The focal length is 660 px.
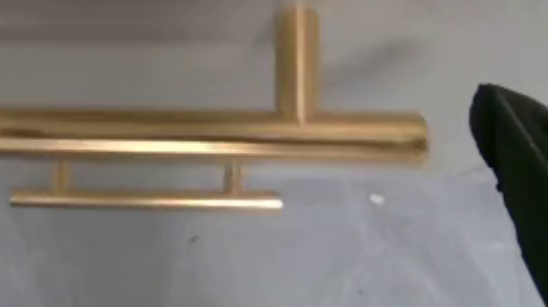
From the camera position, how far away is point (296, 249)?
1.846ft

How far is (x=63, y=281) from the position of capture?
54.2 centimetres

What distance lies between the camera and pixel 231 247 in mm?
557

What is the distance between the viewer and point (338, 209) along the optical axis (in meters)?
0.567

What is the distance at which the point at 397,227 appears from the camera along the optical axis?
0.572m

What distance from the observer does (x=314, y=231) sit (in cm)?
56.5

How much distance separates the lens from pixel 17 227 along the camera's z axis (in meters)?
0.540

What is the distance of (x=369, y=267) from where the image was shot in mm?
569

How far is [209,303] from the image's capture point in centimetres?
55.3
